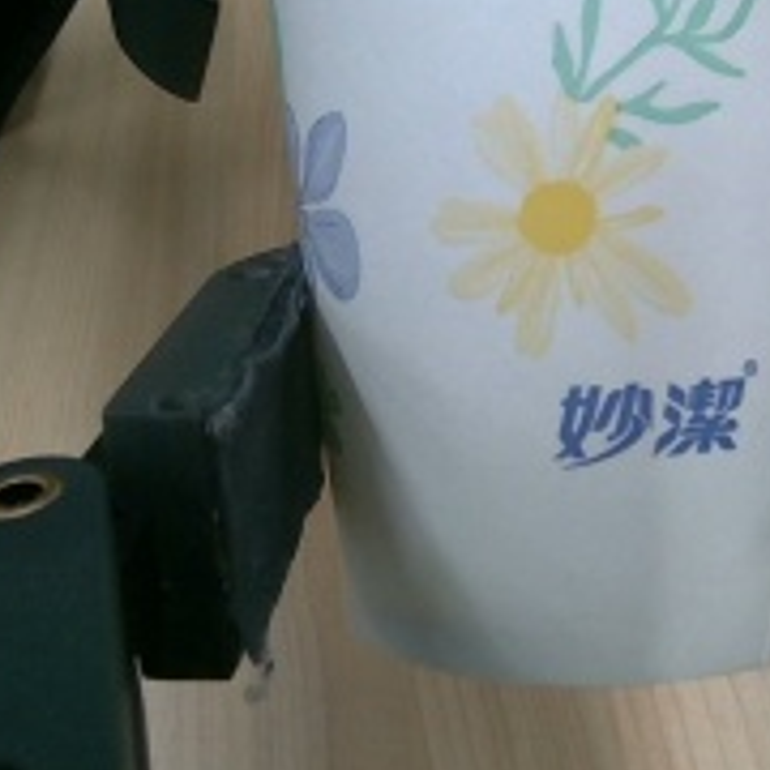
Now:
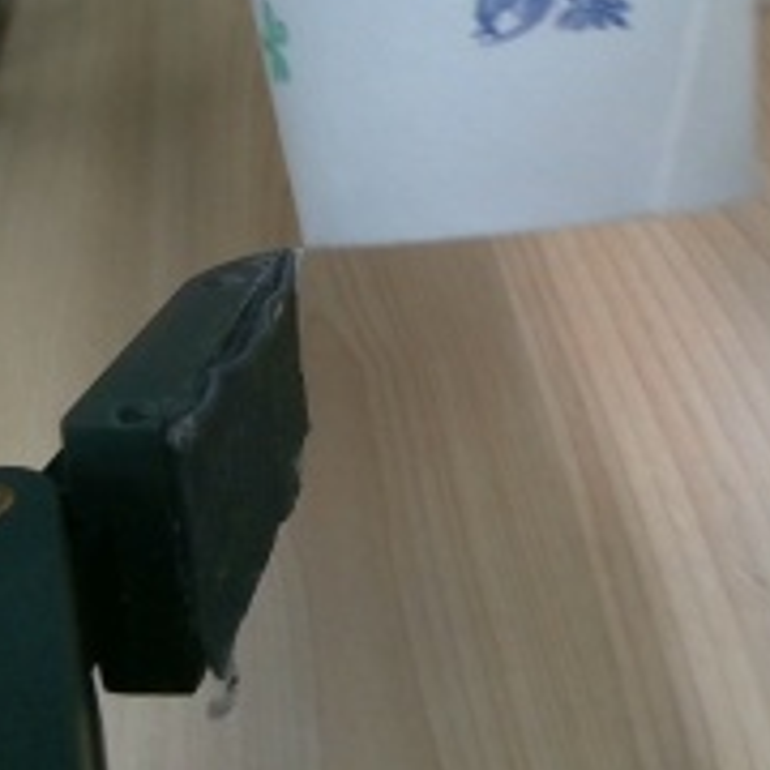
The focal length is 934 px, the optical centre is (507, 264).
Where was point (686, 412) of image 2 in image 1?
hidden
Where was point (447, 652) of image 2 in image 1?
[455, 717]
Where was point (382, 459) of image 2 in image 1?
hidden
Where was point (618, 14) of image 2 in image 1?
moved
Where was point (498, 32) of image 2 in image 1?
moved
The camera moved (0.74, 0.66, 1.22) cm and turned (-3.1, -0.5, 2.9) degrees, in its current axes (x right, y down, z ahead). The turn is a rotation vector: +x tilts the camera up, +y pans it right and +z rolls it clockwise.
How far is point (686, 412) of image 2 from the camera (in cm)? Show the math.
Same point in image 1: hidden, so can't triangulate
Depth: about 21.2 cm
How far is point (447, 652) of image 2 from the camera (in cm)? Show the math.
Same point in image 1: (455, 717)
Lens distortion: small
Corrected for the turn = (455, 717) rotated by (3.1, 0.5, -2.9) degrees = (485, 658)
Shift in x = 485 - 447 = 38 px
Pixels from centre = 485 - 507 = -22 px
Depth = (focal length * move right - pixels from centre * move ahead) / shift = (934 * 0.74 - (-22) * 1.22) / 38 = (691.16 - (-26.84)) / 38 = 718 / 38 = 18.9 cm
